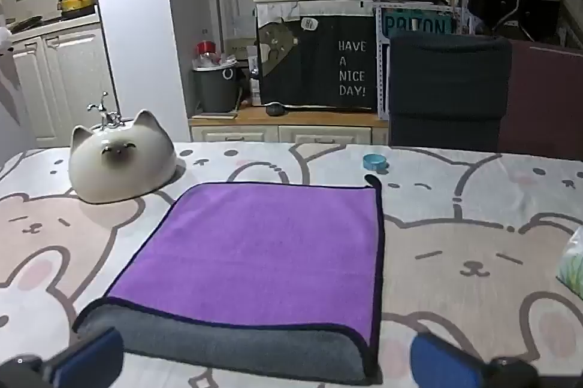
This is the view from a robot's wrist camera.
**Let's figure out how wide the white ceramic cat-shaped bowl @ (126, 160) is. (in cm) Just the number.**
11.5

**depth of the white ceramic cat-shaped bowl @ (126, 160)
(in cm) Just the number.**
64.5

